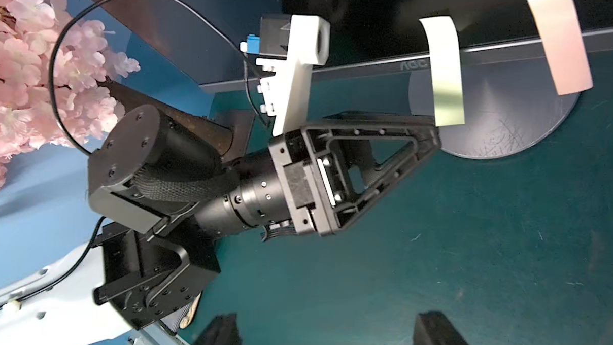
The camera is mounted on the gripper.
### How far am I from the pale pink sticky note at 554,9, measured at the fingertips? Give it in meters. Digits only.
0.202

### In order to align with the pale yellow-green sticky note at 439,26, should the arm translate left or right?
right

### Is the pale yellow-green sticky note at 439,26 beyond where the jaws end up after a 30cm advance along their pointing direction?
No.

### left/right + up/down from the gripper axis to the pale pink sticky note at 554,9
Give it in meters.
0.130 right, 0.066 up

